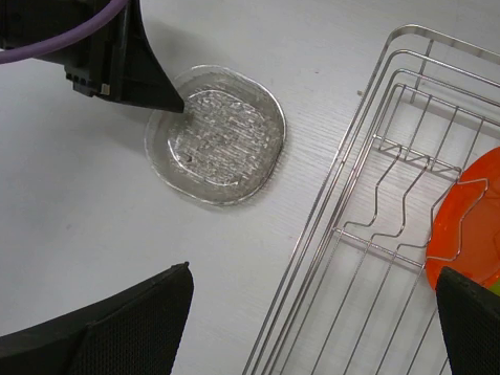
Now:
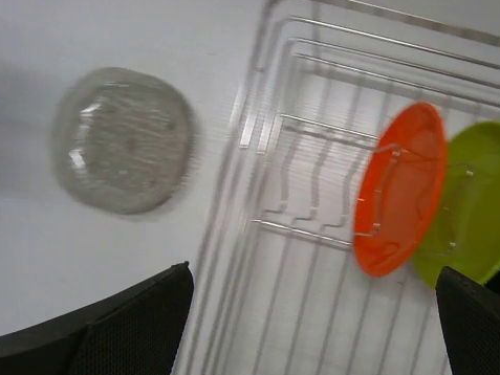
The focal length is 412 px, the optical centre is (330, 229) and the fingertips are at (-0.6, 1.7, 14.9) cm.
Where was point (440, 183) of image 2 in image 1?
out of view
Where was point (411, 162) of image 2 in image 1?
[488, 199]
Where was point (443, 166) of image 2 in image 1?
out of view
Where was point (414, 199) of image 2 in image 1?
[491, 234]
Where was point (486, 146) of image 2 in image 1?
out of view
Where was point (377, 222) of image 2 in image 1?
[459, 249]
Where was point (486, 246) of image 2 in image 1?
out of view
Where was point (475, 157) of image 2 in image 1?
out of view
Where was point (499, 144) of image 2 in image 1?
out of view
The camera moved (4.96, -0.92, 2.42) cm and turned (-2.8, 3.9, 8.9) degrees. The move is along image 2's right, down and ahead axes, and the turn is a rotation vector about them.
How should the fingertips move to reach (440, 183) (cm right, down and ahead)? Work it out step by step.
Same point in image 1: out of view, so can't triangulate
Depth ~ 28.3 cm
Right of the camera = (x - centre x) * depth / focal length = (440 - 330) * 28.3 / 412 = 7.6 cm
Down from the camera = (y - centre y) * depth / focal length = (183 - 229) * 28.3 / 412 = -3.2 cm
Offset = (right, down, depth) - fingertips = (7.6, -3.2, 28.3) - (-0.6, 1.7, 14.9) = (8.2, -4.9, 13.4) cm
Would closing now pinch that exact spot? no
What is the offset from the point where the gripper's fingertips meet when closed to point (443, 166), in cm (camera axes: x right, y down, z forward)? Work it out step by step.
Same point in image 1: out of view, so can't triangulate
Depth ~ 28.6 cm
Right of the camera = (x - centre x) * depth / focal length = (443 - 330) * 28.6 / 412 = 7.8 cm
Down from the camera = (y - centre y) * depth / focal length = (166 - 229) * 28.6 / 412 = -4.4 cm
Offset = (right, down, depth) - fingertips = (7.8, -4.4, 28.6) - (-0.6, 1.7, 14.9) = (8.4, -6.1, 13.7) cm
Would closing now pinch that exact spot? no
